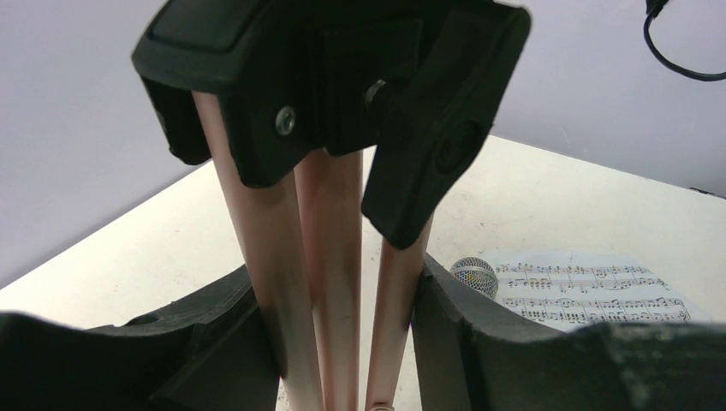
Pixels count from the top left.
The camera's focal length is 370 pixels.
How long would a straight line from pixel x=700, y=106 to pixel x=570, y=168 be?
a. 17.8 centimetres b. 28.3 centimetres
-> a
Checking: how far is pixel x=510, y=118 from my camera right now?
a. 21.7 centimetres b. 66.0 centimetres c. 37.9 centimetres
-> b
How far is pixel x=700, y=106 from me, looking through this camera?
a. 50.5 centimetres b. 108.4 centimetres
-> a
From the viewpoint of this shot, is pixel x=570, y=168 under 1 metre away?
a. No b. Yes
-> b
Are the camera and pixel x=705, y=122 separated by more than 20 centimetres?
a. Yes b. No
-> a
